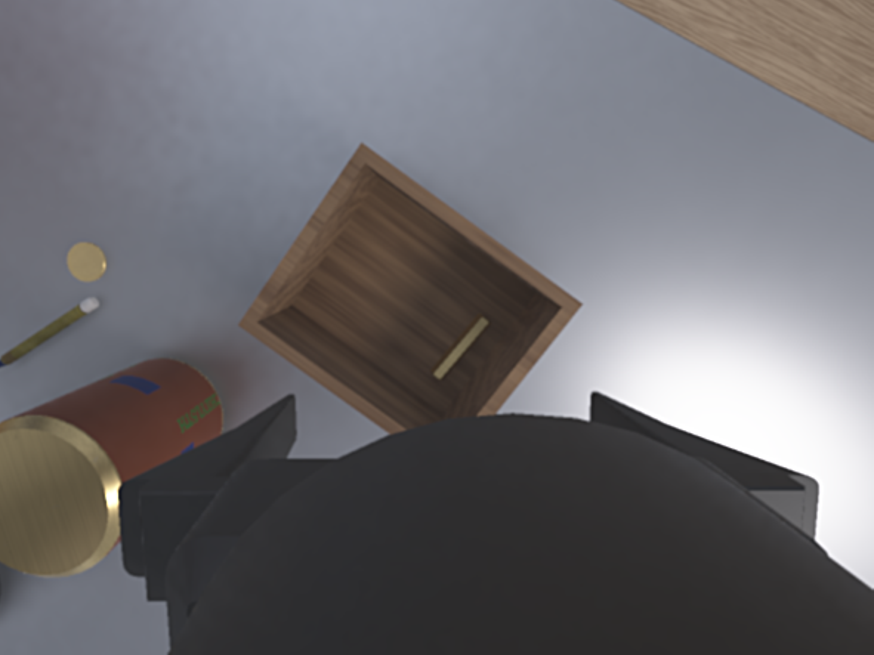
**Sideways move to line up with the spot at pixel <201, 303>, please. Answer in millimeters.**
Approximately 137 mm to the left.

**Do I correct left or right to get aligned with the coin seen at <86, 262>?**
I'd say left.

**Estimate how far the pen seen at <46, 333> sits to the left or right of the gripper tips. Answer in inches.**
9.2 in to the left.

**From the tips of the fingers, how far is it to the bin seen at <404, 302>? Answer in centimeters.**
Distance is 15.4 cm.

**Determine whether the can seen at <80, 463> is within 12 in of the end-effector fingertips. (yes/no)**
Yes

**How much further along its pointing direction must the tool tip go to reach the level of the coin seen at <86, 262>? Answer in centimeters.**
Approximately 16.5 cm.

